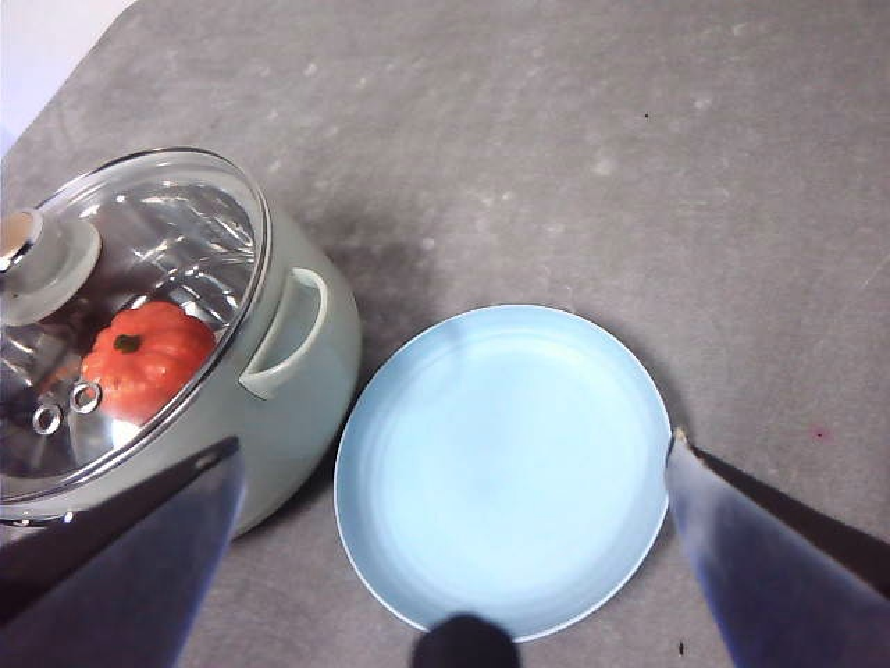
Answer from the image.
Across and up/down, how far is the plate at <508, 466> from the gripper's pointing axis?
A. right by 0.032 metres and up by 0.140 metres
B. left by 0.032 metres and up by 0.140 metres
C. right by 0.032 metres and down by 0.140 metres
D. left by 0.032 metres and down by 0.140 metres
C. right by 0.032 metres and down by 0.140 metres
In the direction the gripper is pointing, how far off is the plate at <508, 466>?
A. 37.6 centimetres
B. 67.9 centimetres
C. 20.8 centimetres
C. 20.8 centimetres
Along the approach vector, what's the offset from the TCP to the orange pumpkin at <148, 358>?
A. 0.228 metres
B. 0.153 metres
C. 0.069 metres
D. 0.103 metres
A. 0.228 metres
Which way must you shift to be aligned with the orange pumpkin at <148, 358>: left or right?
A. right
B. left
B. left
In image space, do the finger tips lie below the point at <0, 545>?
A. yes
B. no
B. no
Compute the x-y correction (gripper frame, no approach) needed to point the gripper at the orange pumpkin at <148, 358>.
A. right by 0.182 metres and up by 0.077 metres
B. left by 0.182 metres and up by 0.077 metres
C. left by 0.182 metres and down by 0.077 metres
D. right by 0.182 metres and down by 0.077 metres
C. left by 0.182 metres and down by 0.077 metres
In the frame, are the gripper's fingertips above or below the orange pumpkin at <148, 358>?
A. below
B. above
A. below
